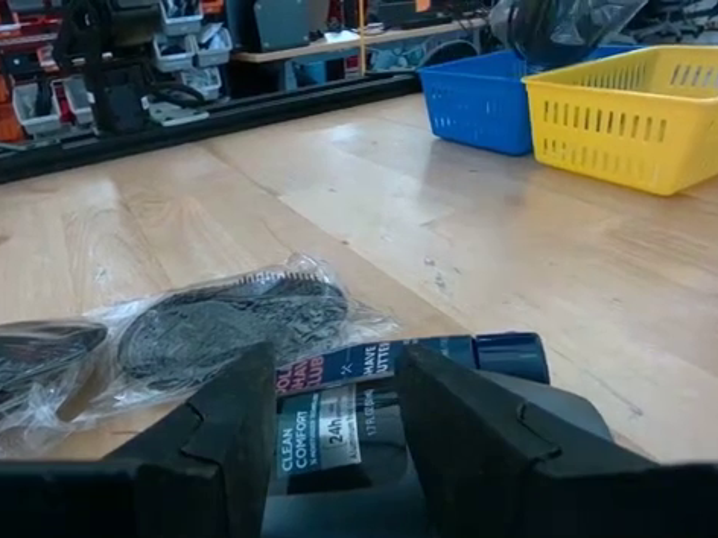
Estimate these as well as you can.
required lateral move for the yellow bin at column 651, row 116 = Right.
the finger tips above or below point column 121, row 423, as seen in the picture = Above.
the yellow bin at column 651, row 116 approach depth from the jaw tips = 7.0 in.
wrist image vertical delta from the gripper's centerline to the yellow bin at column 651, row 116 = Up: 1.8 in.
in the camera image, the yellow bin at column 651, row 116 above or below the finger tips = Above.
